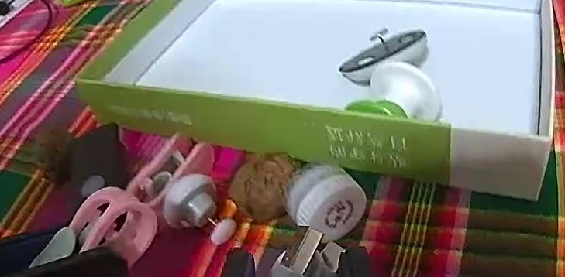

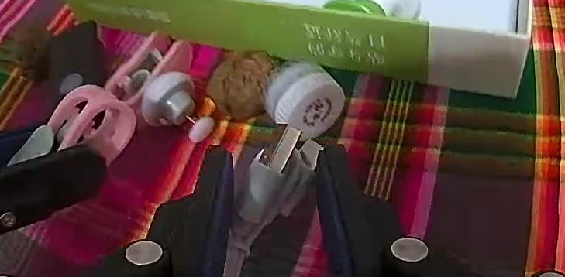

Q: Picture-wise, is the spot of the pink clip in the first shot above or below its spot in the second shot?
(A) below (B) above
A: A
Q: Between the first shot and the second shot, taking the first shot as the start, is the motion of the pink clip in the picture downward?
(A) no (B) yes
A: A
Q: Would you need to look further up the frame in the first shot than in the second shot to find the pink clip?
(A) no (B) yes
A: A
